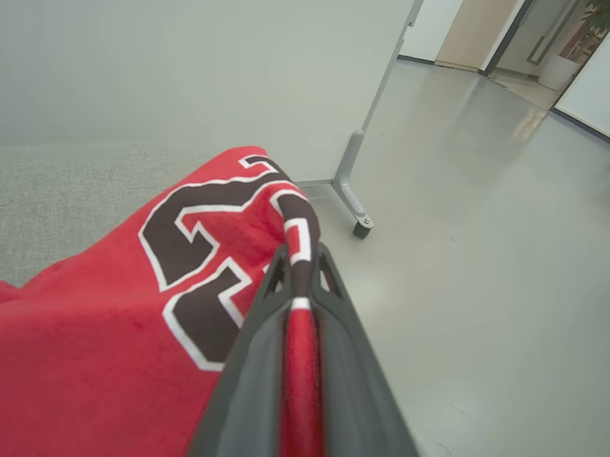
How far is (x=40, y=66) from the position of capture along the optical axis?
45.4cm

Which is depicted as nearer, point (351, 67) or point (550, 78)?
point (351, 67)

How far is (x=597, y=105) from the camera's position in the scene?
2696mm

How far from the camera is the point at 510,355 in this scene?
702mm

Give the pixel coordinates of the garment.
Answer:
(75, 355)

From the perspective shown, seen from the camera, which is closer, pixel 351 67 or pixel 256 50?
pixel 256 50

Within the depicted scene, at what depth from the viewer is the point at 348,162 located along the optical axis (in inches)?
35.78

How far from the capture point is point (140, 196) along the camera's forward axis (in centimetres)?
26.6

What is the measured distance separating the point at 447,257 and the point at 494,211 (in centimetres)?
42.8

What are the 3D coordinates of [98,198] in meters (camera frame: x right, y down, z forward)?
(-0.169, -0.024, 0.248)

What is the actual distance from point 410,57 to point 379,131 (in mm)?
1899

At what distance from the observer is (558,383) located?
26.91 inches

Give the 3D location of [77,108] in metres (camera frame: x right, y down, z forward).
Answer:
(-0.395, -0.209, 0.519)

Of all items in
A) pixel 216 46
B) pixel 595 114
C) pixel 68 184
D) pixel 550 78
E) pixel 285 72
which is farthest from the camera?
pixel 550 78

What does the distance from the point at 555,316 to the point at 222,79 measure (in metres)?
1.007

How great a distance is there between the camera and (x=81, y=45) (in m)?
0.461

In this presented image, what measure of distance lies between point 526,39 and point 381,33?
367.6 centimetres

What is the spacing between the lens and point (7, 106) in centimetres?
46.6
